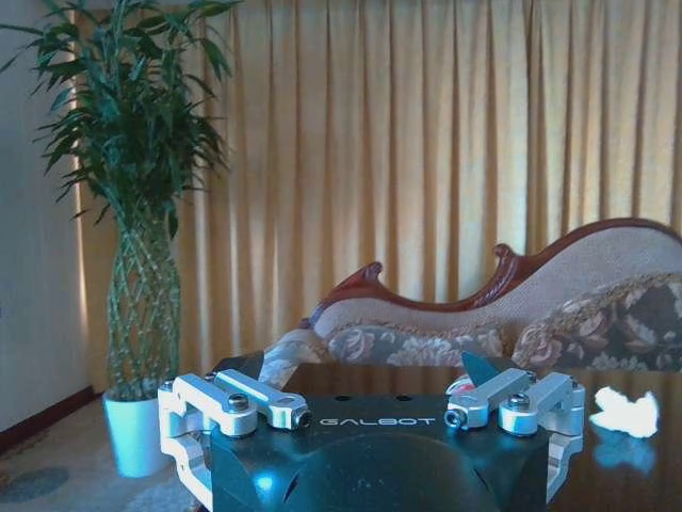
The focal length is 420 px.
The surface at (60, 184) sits 2.34 m from the camera.
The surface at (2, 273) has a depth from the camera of 2.06 m.
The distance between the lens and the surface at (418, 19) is 2.31 m.
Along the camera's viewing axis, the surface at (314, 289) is 2.49 m out.
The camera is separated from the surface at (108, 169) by 1.72 m.
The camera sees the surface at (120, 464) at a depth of 1.81 m.
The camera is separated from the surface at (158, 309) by 1.83 m.
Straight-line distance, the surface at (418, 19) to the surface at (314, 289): 1.62 m.
